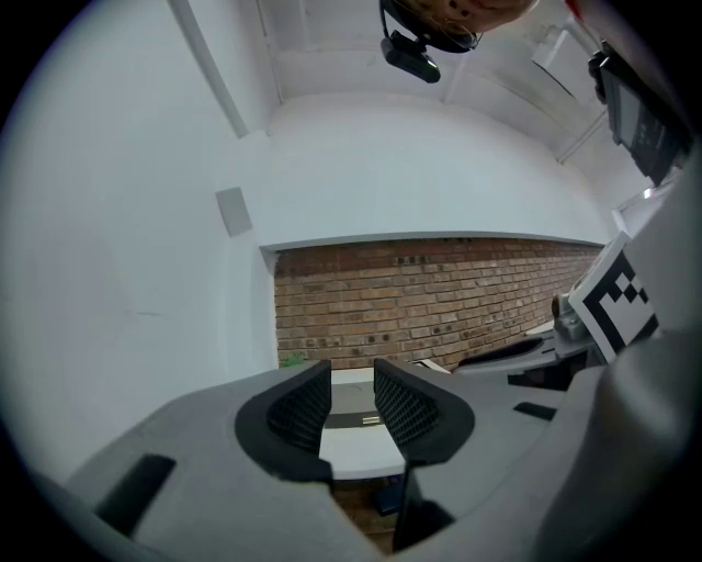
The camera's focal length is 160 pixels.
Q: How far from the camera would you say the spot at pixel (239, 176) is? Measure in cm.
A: 62.3 cm
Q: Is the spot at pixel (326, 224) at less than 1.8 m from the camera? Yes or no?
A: Yes
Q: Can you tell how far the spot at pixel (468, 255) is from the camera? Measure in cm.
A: 92.7 cm
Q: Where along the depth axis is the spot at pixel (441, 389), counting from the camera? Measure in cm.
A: 6.3 cm
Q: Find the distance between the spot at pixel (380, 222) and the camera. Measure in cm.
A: 79.6 cm
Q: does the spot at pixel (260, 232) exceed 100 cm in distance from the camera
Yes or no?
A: No
